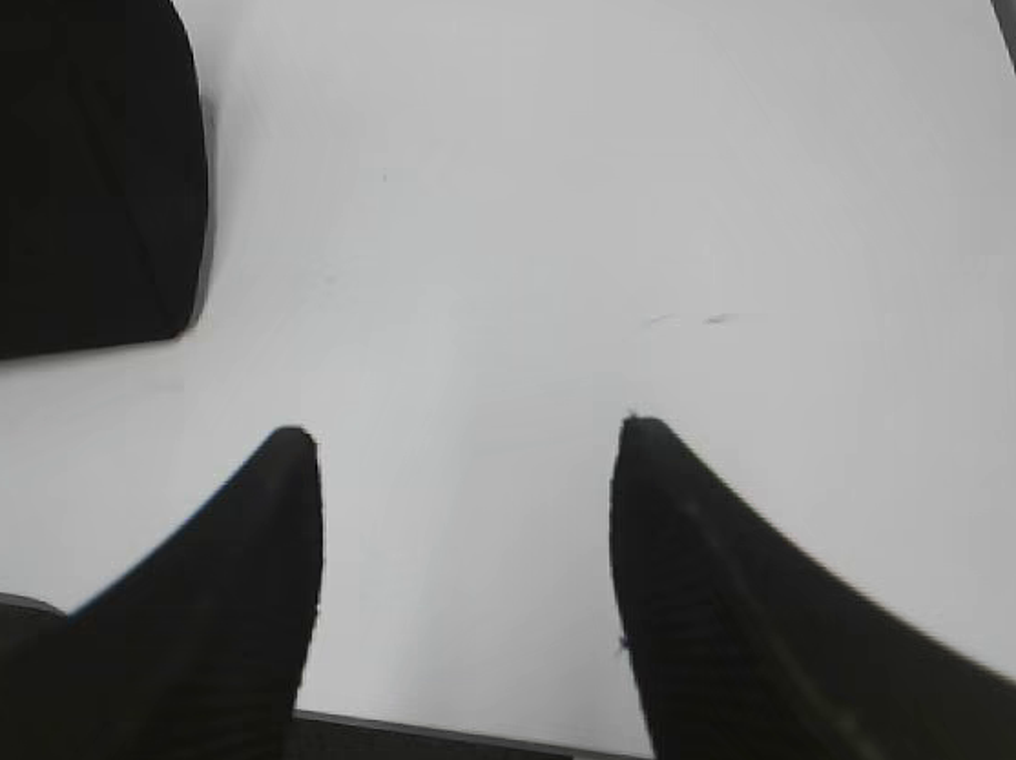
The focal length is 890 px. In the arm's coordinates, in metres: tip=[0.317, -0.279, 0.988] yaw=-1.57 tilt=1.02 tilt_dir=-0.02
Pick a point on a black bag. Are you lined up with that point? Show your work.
Black bag: at (41, 144)
Going straight down, the gripper lands at: (441, 749)
Error right in the picture ≈ -0.130 m
Error up in the picture ≈ 0.159 m
Picture right, in the arm's axes = (cos(yaw), sin(yaw)) = (cos(-1.57), sin(-1.57)) = (0.001, -1.000)
Picture up, in the arm's axes = (-sin(yaw), cos(yaw)) = (1.000, 0.001)
Move = error right × picture right + error up × picture up = -0.130 × (0.001, -1.000) + 0.159 × (1.000, 0.001) = (0.159, 0.130) m
Goal = tip + move = (0.317, -0.279) + (0.159, 0.130) = (0.476, -0.149) m
Length of the move = √(0.159² + 0.130²) = 0.205 m
Lined up (within 0.02 m)? 0.205 ≥ 0.02, so no
